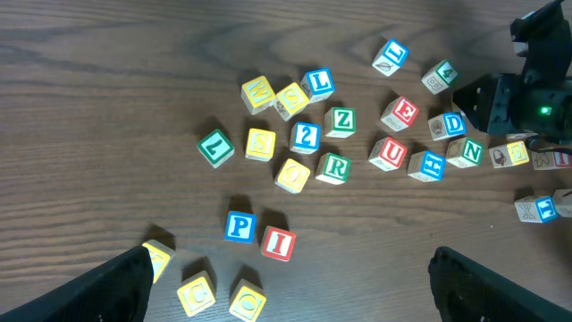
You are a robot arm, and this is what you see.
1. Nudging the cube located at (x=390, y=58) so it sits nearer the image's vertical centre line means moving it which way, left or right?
left
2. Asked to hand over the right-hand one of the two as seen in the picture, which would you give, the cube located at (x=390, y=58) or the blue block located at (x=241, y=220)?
the cube
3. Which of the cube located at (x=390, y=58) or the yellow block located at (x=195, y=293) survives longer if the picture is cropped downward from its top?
the yellow block
